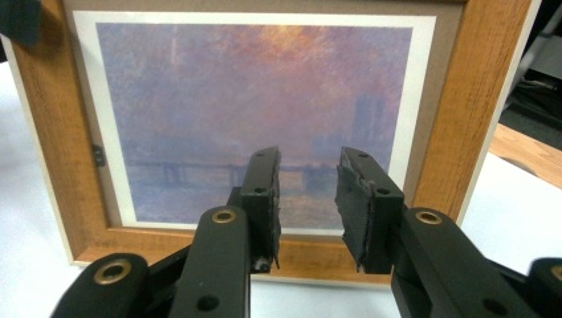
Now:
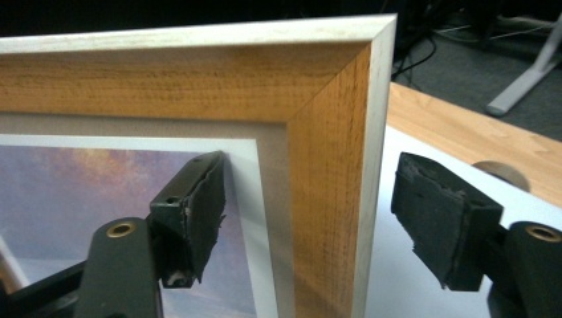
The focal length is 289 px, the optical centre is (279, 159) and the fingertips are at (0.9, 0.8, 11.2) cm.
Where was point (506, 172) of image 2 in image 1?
[519, 167]
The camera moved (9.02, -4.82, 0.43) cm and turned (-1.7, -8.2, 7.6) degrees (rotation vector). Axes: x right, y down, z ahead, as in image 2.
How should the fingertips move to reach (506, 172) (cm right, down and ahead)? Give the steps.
Same point in image 1: (519, 167)
Lens distortion: small
With the camera's turn undone = (519, 167) rotated by (1.7, 8.2, -7.6) degrees = (597, 119)
Shift in x = 597 - 506 = 91 px
Pixels from centre = 597 - 279 = 318 px
Depth = (focal length * move right - pixels from centre * move ahead) / shift = (289 * 9.02 - 318 * 0.43) / 91 = (2606.78 - 136.74) / 91 = 2470.04 / 91 = 27.1 cm
Right of the camera ~ 21.6 cm
Down from the camera ~ 1.3 cm
Offset = (right, down, depth) - fingertips = (21.6, 1.3, 27.1) - (0.9, 0.8, 11.2) = (20.7, 0.5, 15.9) cm
Is that point where the fingertips would close? no
